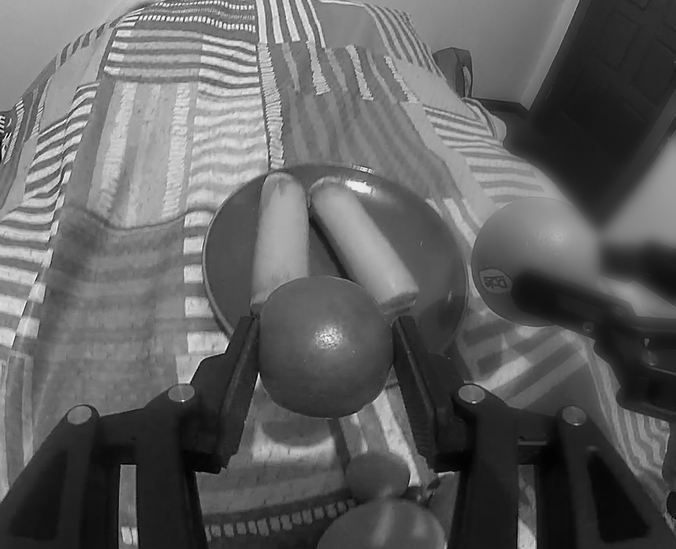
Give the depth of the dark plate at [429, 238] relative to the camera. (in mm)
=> 289 millimetres
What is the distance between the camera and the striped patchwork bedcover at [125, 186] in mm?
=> 263 millimetres
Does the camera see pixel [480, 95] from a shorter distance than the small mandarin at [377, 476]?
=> no
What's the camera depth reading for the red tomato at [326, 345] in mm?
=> 104 millimetres
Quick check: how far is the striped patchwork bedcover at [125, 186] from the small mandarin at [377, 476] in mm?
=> 289 millimetres
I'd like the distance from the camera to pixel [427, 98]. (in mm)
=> 459 millimetres
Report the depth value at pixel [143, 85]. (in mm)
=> 315 millimetres
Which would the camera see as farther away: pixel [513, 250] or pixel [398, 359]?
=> pixel [513, 250]
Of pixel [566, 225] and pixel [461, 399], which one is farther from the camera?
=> pixel [566, 225]
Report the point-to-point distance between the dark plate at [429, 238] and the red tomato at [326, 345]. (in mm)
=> 207 millimetres
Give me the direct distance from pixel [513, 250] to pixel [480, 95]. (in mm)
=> 2054 millimetres
